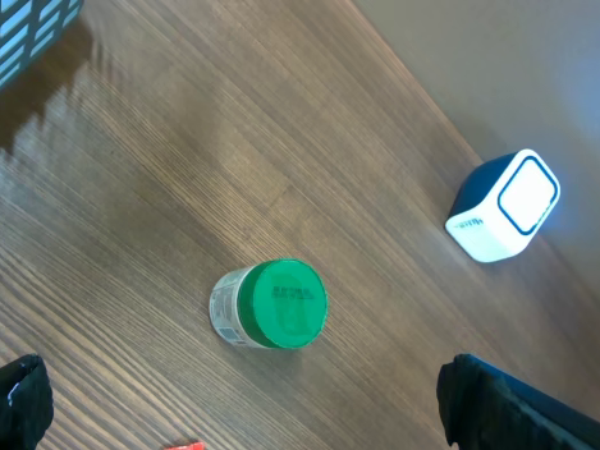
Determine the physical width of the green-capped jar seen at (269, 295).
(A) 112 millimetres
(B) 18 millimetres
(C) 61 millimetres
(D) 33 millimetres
(C)
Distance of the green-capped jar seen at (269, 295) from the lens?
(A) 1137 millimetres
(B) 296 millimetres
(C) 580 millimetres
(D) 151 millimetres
(B)
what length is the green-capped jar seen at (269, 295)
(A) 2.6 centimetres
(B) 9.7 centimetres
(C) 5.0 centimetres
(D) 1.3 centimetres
(B)
